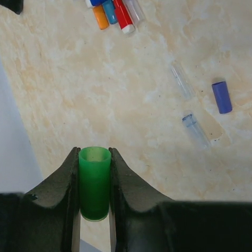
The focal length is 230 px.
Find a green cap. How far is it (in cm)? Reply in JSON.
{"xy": [94, 183], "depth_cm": 10.7}
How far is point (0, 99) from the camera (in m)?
0.576
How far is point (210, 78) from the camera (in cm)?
22.9
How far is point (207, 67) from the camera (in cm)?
22.7
